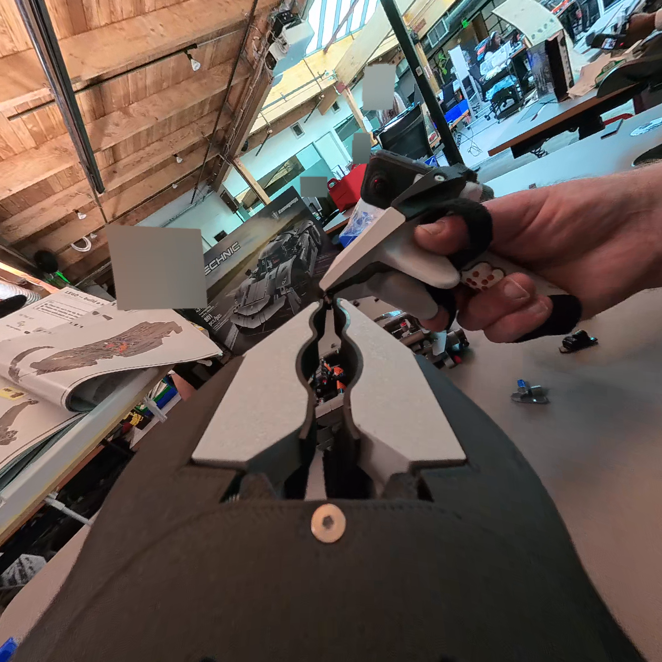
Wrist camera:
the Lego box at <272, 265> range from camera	66.0cm.
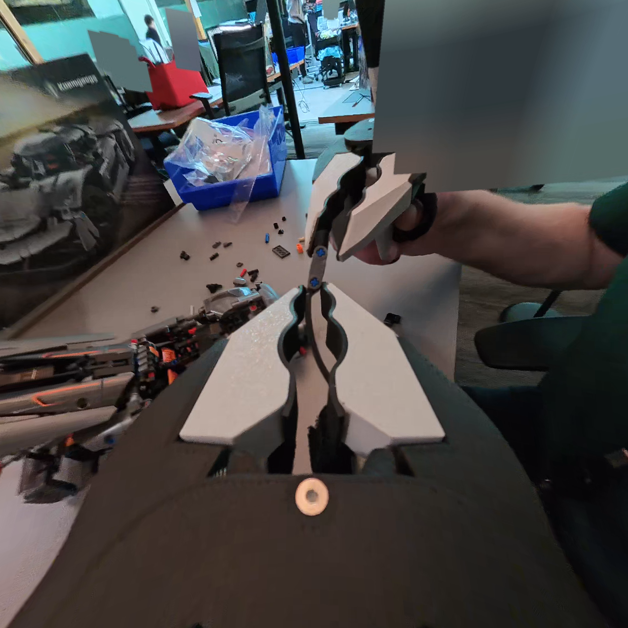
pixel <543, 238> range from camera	29.9cm.
